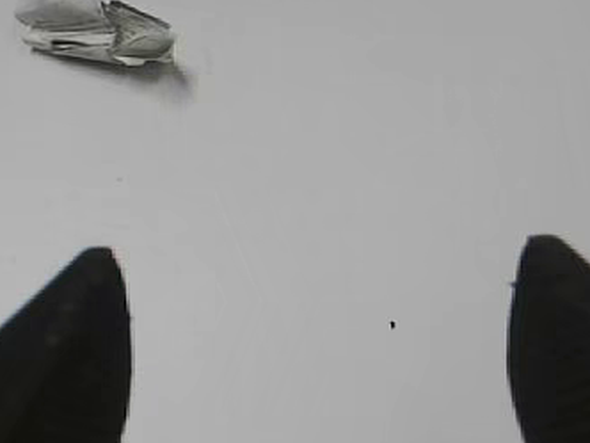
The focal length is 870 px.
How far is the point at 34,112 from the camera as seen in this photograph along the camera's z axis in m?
0.425

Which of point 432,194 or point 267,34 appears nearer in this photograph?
point 432,194

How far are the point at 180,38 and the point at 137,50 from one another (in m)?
0.036

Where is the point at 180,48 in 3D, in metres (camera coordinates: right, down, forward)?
(-0.059, -0.089, 0.447)

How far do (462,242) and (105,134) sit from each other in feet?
0.575

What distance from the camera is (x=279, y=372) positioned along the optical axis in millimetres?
356

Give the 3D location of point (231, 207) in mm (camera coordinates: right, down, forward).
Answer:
(-28, -7, 396)

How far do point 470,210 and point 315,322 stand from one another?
3.49 inches

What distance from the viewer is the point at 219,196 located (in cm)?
39.9

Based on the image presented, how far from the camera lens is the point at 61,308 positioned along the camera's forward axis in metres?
0.100

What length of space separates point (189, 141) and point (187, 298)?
81mm

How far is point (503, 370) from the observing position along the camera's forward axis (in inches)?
14.00

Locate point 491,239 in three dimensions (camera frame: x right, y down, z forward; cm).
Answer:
(8.7, 0.8, 38.6)

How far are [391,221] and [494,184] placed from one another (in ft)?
0.174

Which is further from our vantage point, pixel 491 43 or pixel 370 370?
pixel 491 43

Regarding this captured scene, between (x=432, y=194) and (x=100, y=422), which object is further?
(x=432, y=194)

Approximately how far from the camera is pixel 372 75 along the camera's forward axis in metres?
0.436

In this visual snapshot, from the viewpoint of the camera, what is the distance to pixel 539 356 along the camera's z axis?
10.9 cm

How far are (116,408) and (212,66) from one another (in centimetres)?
33.9

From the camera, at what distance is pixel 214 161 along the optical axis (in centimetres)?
41.0

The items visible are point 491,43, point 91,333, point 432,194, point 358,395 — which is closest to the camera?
point 91,333

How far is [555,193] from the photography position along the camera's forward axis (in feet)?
1.306

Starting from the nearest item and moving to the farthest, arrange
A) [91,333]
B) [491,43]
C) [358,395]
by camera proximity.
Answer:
[91,333] < [358,395] < [491,43]
